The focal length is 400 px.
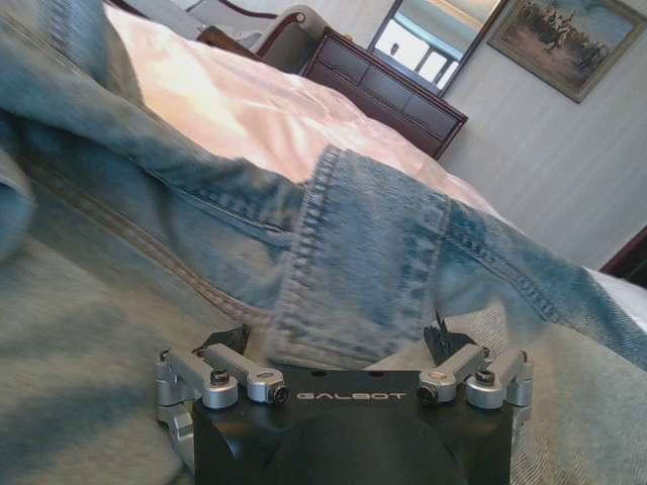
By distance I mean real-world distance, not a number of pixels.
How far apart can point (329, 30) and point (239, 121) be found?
2706 millimetres

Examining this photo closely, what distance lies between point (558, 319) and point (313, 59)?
2906 millimetres

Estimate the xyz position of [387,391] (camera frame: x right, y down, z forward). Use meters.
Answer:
(0.022, 0.047, 0.126)

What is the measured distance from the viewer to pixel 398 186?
0.22 m

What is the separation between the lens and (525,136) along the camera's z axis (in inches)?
118.52

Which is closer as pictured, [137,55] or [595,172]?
[137,55]

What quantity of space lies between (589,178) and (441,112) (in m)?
1.32

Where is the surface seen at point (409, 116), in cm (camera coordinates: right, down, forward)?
(63.2, -88.4, 273.0)

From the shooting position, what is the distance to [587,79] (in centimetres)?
279.6

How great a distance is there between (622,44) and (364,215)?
349.9cm

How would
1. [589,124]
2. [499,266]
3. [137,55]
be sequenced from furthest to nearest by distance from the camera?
[589,124] > [137,55] > [499,266]

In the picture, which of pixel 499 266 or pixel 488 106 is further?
pixel 488 106

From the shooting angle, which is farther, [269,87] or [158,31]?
[269,87]

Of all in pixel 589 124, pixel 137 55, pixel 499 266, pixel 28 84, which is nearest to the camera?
pixel 28 84

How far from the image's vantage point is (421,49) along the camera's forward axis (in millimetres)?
3002

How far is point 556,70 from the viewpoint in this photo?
9.287 feet

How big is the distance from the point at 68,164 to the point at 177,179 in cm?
5.2

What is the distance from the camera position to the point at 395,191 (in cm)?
21.9

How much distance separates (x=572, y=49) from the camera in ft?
9.09

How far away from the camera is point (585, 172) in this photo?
2966mm

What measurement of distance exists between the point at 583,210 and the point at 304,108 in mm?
3081

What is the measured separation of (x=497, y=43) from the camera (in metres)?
2.87

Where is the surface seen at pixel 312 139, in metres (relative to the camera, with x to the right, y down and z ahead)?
(-0.007, -0.131, 0.495)
